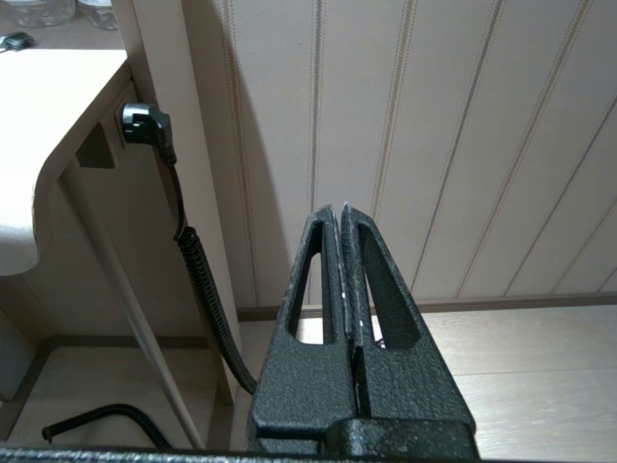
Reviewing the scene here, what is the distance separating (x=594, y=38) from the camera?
0.613 meters

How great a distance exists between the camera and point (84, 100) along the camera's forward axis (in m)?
0.316

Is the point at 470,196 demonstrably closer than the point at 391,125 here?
No

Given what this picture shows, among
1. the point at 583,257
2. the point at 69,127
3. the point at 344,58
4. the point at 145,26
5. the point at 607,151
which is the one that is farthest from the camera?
the point at 583,257

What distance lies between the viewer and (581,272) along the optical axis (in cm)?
103.0

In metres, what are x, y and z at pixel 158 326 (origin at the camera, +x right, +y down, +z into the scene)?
(-0.381, 0.241, 1.044)

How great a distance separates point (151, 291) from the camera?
3.041 feet

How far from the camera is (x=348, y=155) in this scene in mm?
752

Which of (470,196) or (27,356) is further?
(27,356)

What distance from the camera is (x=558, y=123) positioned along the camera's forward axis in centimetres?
71.8

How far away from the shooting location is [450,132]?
2.371ft

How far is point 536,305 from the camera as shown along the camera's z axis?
3.591ft

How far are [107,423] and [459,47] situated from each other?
1.045 metres

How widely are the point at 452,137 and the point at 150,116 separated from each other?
542 mm

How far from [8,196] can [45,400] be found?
0.974 metres

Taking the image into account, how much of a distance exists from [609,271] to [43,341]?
4.833 feet

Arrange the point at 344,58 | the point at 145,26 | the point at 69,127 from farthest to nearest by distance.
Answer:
the point at 344,58 → the point at 145,26 → the point at 69,127

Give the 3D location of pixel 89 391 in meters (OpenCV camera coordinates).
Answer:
(-0.535, 0.391, 0.995)

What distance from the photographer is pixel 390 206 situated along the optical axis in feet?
2.785

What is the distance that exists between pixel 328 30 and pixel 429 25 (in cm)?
14.5

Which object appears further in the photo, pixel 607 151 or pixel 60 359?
pixel 60 359

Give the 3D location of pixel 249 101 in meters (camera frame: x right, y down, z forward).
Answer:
(-0.095, -0.210, 0.664)

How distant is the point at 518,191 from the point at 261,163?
20.30 inches
